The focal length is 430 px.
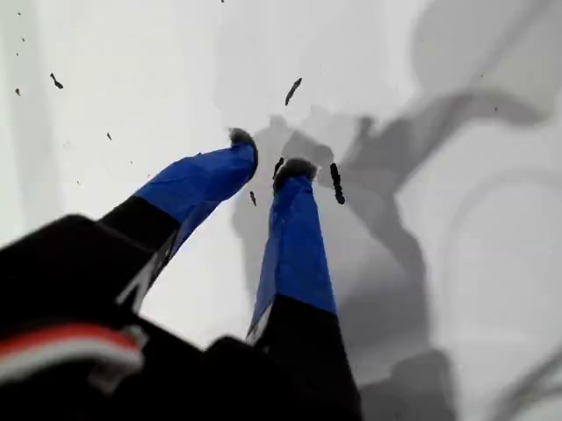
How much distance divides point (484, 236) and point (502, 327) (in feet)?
0.12

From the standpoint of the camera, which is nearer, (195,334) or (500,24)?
(500,24)

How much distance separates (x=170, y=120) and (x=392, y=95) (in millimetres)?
105

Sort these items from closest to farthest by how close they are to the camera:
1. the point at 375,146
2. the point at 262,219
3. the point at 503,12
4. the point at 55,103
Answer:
the point at 503,12, the point at 375,146, the point at 262,219, the point at 55,103

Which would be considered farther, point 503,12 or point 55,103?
point 55,103

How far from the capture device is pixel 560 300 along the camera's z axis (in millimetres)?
146

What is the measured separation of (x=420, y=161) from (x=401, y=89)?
2.7cm

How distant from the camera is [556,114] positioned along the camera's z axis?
131 millimetres

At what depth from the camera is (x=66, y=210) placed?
10.24 inches

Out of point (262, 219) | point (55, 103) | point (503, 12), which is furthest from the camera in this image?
point (55, 103)

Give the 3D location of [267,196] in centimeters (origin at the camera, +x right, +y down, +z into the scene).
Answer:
(-0.5, -0.6, 19.2)

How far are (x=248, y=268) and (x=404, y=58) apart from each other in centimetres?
11.6

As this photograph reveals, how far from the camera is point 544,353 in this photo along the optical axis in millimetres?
154

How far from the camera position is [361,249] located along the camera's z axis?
176 mm

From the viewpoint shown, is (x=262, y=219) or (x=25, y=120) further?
(x=25, y=120)

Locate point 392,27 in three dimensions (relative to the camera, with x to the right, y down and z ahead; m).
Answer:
(0.039, -0.062, 0.147)

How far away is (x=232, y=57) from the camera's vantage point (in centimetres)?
18.2

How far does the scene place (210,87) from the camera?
0.19m

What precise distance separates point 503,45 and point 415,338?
0.11 metres

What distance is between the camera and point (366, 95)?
0.16 m

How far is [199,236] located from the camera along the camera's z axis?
0.711 ft

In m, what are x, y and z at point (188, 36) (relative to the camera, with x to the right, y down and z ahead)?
(-0.039, -0.076, 0.189)

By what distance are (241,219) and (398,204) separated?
7.4 centimetres
